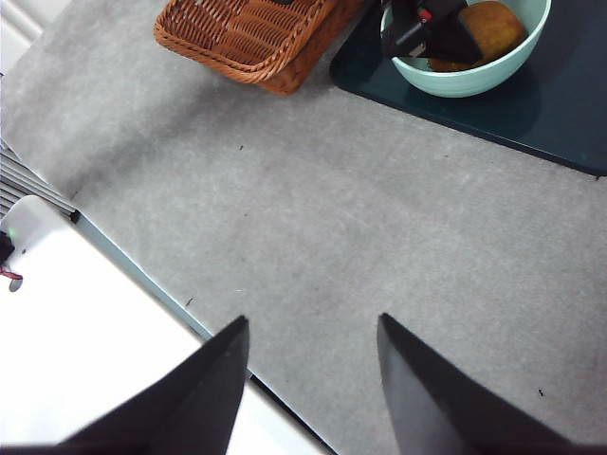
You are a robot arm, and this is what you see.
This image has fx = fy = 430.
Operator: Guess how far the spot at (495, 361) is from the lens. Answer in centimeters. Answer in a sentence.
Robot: The depth of the spot at (495, 361) is 27.3 centimeters.
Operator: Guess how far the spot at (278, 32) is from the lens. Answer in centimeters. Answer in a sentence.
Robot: The depth of the spot at (278, 32) is 45.8 centimeters.
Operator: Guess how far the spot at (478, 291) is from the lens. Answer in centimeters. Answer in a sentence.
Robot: The depth of the spot at (478, 291) is 29.3 centimeters.
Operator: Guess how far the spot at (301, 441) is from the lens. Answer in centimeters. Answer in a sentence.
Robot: The depth of the spot at (301, 441) is 29.5 centimeters.
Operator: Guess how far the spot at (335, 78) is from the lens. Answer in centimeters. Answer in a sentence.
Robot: The depth of the spot at (335, 78) is 41.1 centimeters.
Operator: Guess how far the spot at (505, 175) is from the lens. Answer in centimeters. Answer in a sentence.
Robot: The depth of the spot at (505, 175) is 31.8 centimeters.
